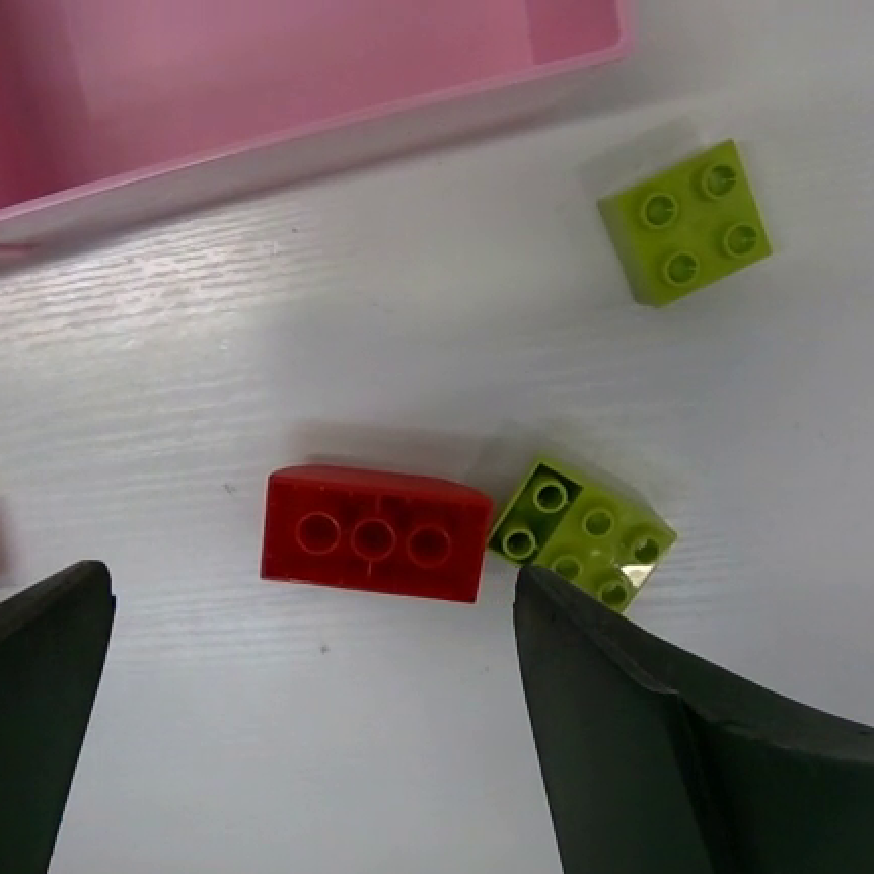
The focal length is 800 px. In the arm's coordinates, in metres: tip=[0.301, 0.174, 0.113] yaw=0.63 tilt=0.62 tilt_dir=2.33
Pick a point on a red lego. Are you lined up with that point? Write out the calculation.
Red lego: pixel (343, 528)
Where the gripper would land, going straight down: (347, 475)
Gap right in the picture: about -0.001 m
Gap up in the picture: about -0.015 m
Picture right, in the arm's axes = (cos(yaw), sin(yaw)) = (cos(0.63), sin(0.63)) = (0.808, 0.589)
Picture up, in the arm's axes = (-sin(yaw), cos(yaw)) = (-0.589, 0.808)
Move = gap right * picture right + gap up * picture up = -0.001 * (0.808, 0.589) + (-0.015) * (-0.589, 0.808) = (0.008, -0.013) m
New position = tip + move = (0.301, 0.174) + (0.008, -0.013) = (0.309, 0.161) m
Distance to move = sqrt(0.008^2 + (-0.013)^2) = 0.015 m
Lined up (within 0.02 m)? 0.015 < 0.02, so yes
